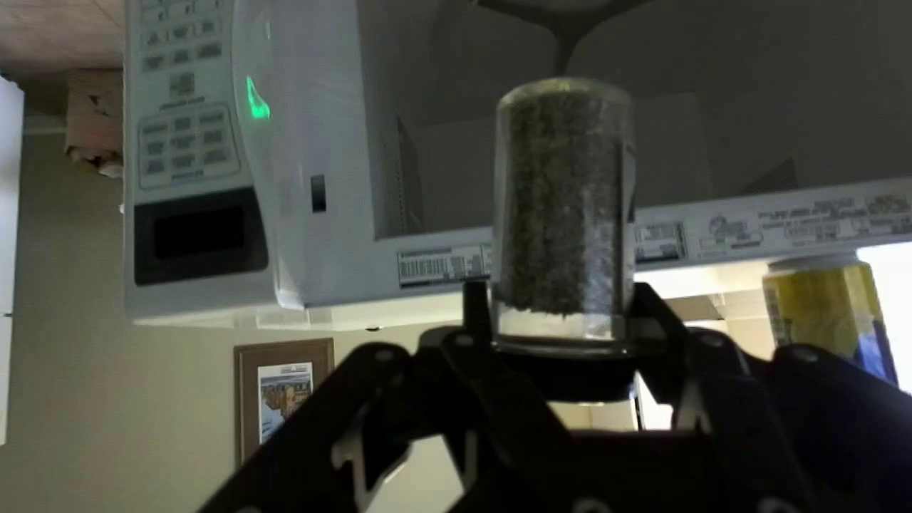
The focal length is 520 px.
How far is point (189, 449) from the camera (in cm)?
243.1
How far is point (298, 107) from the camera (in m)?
0.330
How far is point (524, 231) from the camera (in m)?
0.154
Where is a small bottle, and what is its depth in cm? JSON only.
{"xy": [561, 280], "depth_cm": 14.7}
